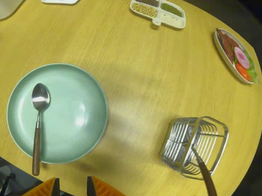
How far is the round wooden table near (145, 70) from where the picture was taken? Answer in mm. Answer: about 321 mm
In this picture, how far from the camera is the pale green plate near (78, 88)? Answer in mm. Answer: about 282 mm
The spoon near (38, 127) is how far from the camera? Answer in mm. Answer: about 239 mm
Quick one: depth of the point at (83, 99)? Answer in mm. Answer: about 279 mm
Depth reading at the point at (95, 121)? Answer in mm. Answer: about 269 mm
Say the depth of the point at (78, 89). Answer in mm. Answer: about 281 mm
